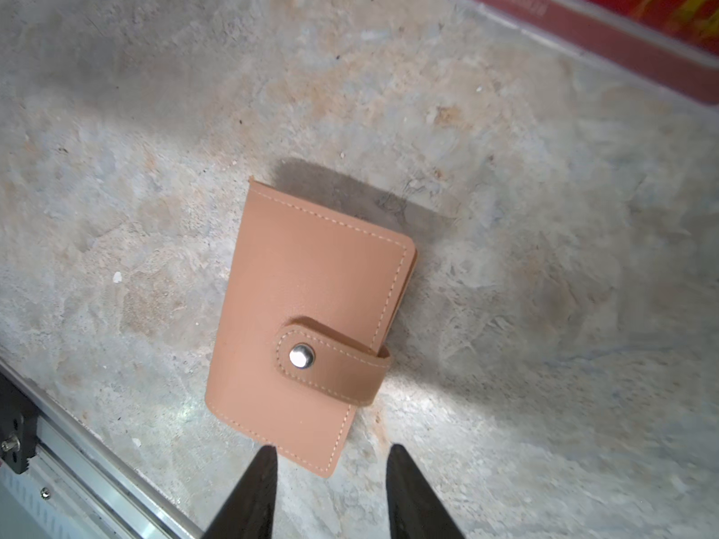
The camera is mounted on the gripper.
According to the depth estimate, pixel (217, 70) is 14.3 cm from the camera.
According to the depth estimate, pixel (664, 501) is 11.3 cm from the camera.
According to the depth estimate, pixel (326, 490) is 15.1 cm from the camera.
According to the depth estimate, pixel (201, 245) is 15.7 cm from the camera.
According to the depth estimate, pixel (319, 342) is 11.5 cm from the camera.
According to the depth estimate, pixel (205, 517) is 18.1 cm from the camera.
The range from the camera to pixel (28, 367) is 22.4 cm.
